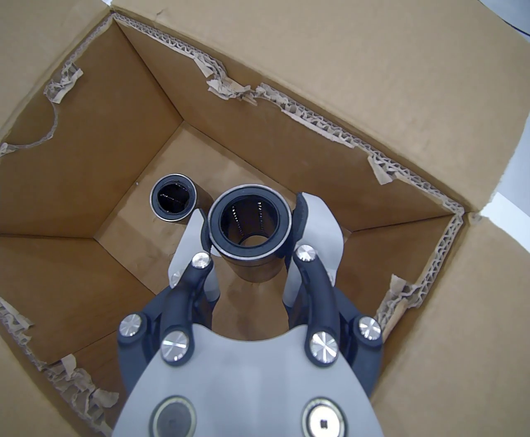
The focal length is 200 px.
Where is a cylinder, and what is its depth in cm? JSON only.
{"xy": [249, 220], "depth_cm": 14.7}
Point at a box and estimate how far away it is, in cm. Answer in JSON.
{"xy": [392, 111], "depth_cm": 10.6}
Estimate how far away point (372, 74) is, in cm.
10.8
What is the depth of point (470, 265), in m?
0.09
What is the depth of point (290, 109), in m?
0.12
